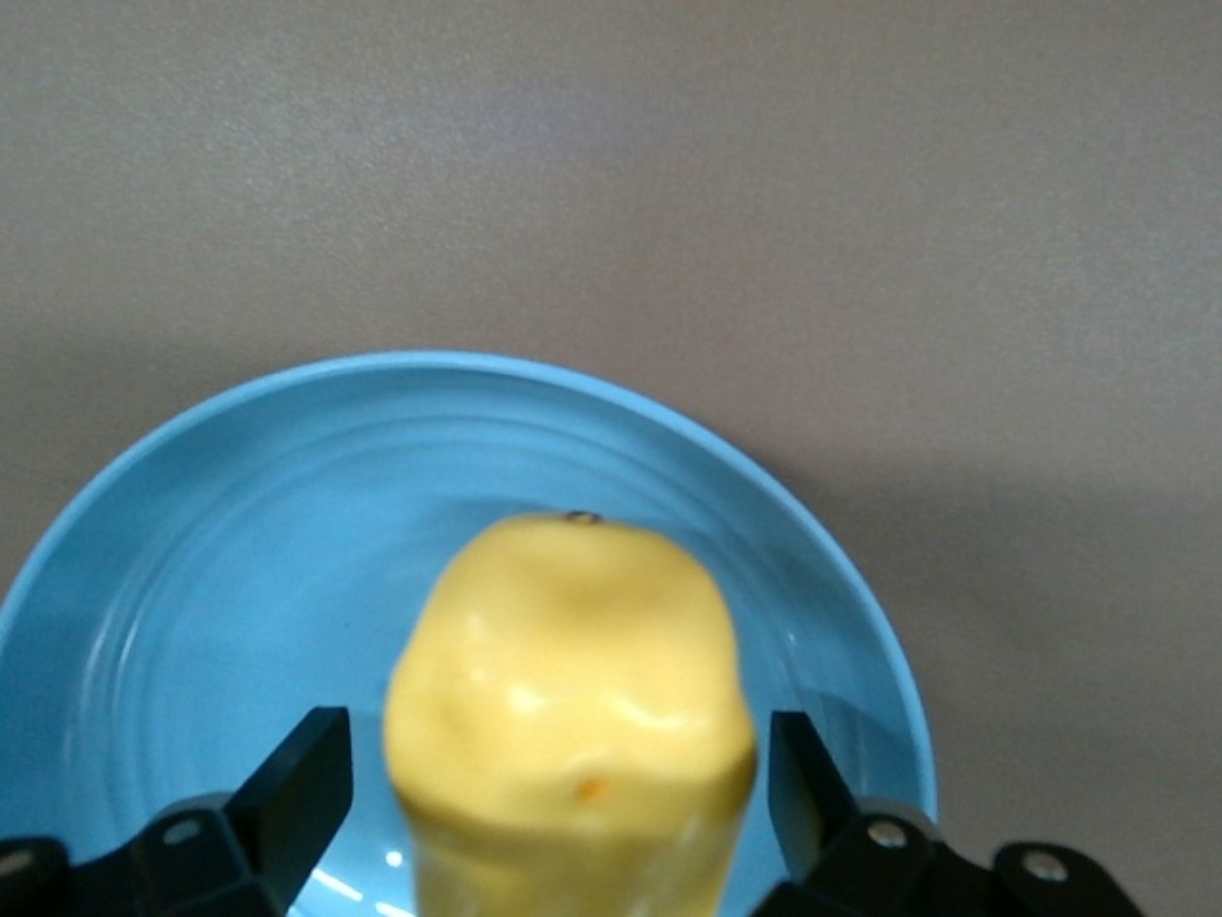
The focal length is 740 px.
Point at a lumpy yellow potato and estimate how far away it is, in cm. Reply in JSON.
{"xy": [571, 717], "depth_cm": 13.0}
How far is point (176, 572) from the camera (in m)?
0.157
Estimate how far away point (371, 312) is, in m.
0.157
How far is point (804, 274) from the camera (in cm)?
15.4
